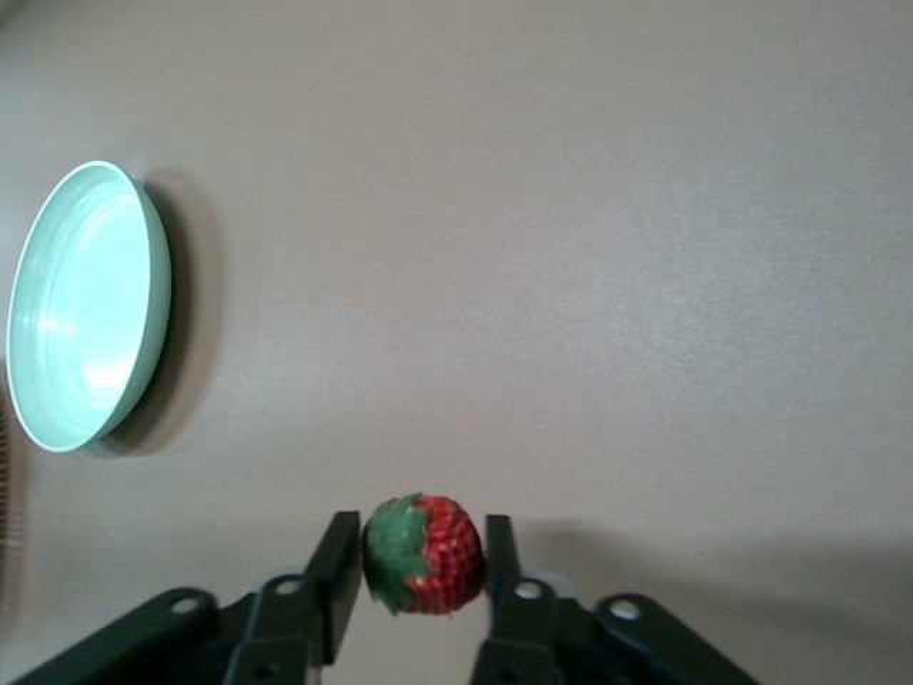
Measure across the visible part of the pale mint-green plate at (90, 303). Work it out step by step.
Real size ≈ 19.5 cm
Edge pixels: (66, 450), (113, 166)
Apparent size = √((113 - 66)² + (450 - 166)²) = 288 px
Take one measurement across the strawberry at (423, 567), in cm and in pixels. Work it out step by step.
Real size ≈ 2.9 cm
Edge pixels: (423, 495), (423, 612)
Apparent size = 612 - 495 = 117 px
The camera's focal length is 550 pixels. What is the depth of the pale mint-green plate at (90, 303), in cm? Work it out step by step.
Depth = focal length × real size / apparent size = 550 × 19.5 / 288 = 37.2 cm
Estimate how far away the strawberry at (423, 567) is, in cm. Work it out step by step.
Depth = focal length × real size / apparent size = 550 × 2.9 / 117 = 13.6 cm
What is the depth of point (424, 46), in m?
0.266
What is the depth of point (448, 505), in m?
0.149
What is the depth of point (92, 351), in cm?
39.4
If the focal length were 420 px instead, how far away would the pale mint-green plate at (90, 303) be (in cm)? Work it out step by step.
Depth = focal length × real size / apparent size = 420 × 19.5 / 288 = 28.4 cm
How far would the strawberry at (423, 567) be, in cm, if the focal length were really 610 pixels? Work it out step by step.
Depth = focal length × real size / apparent size = 610 × 2.9 / 117 = 15.1 cm
